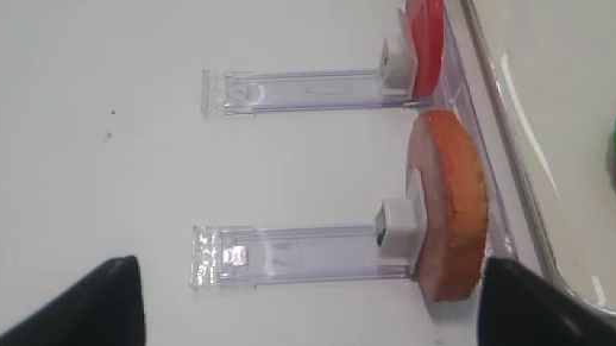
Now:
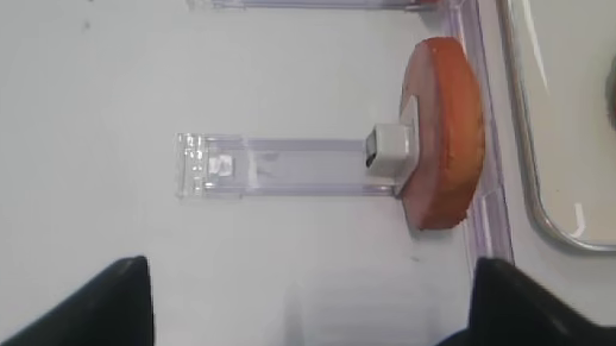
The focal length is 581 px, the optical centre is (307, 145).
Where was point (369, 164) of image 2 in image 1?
[380, 242]
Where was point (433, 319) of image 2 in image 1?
out of view
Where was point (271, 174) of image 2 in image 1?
[285, 262]
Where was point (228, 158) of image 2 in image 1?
[242, 249]
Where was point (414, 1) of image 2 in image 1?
[411, 98]
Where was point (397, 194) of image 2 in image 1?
[412, 274]
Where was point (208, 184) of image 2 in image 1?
[223, 275]
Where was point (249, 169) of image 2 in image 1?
[263, 257]
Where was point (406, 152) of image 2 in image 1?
[414, 226]
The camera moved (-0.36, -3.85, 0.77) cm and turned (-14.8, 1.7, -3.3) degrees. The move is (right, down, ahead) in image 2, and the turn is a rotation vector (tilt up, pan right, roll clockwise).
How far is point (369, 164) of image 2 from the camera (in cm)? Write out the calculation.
Same point in image 1: (380, 242)
Lens distortion: small
Without the rotation = (380, 242) rotated by (14.8, -1.7, 3.3) degrees = (360, 94)
Parallax in y = 94 - 164 = -70 px
Pixels from centre = 94 - 145 = -51 px
Depth = (focal length · move down - pixels from centre · move ahead) / parallax = (581 · (-3.85) - (-51) · 0.77) / (-70) = (-2236.85 - (-39.27)) / (-70) = -2197.58 / (-70) = 31.4 cm
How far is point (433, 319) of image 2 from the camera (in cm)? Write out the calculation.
Same point in image 1: out of view, so can't triangulate
Depth ≈ 31.3 cm
